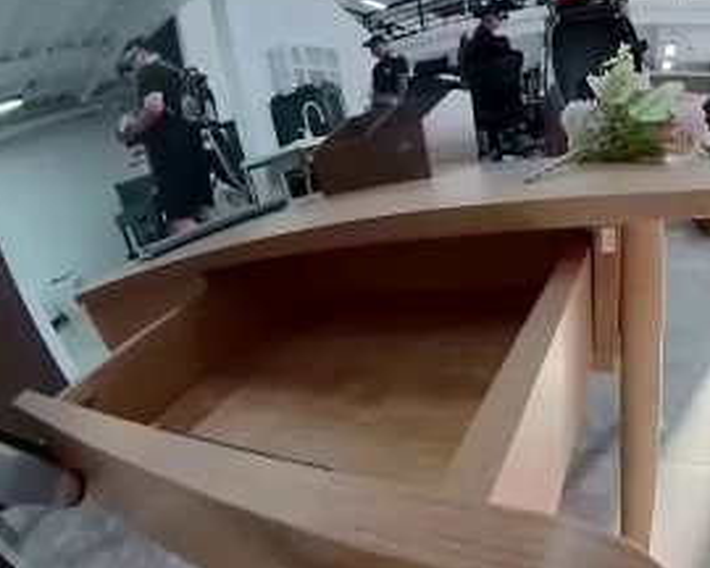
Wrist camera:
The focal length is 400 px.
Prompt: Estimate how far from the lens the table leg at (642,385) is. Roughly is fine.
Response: 0.24 m

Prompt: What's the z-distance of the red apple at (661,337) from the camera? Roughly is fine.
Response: This image doesn't seem to have a red apple in it.

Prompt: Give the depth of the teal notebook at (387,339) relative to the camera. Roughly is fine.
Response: I don't see any teal notebook in this image.

